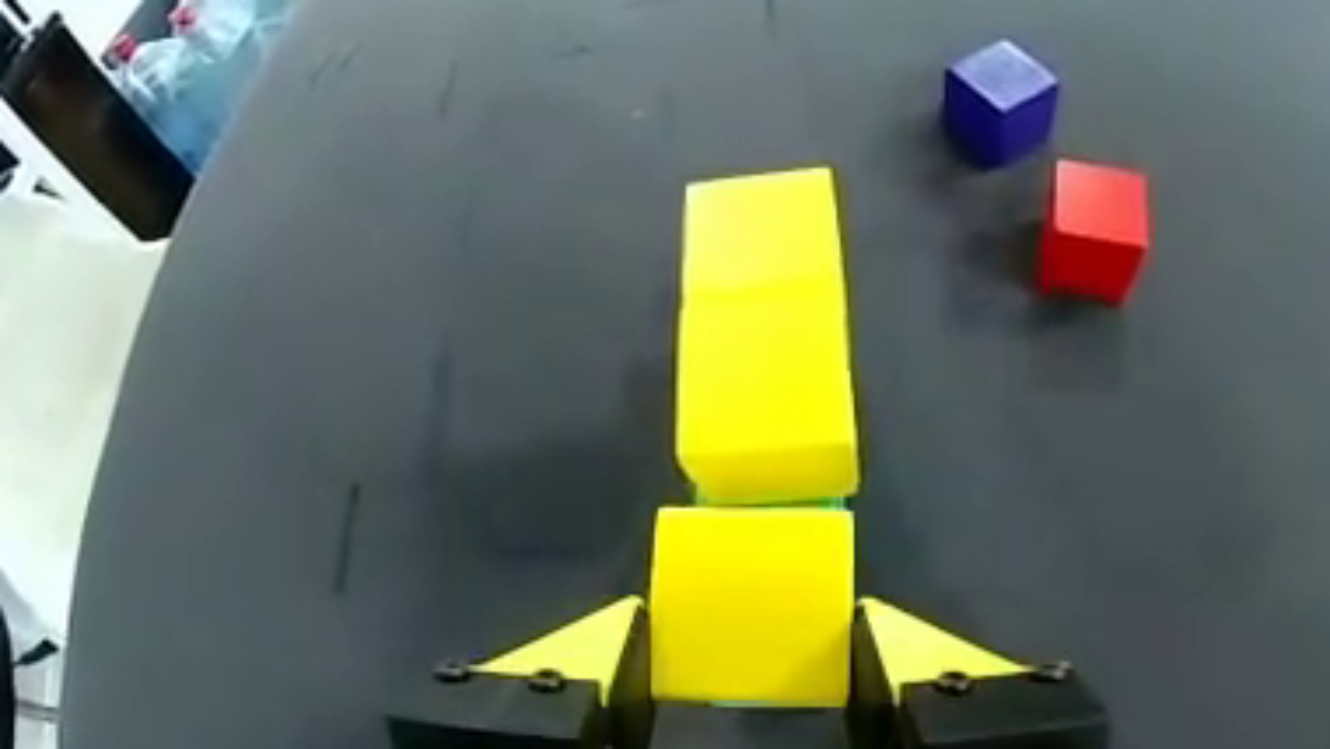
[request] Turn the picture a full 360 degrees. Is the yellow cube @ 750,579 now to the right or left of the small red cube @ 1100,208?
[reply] Left
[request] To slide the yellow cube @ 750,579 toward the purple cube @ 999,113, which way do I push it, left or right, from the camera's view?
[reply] Right
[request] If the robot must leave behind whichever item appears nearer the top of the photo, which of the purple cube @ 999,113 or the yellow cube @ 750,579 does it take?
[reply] The yellow cube
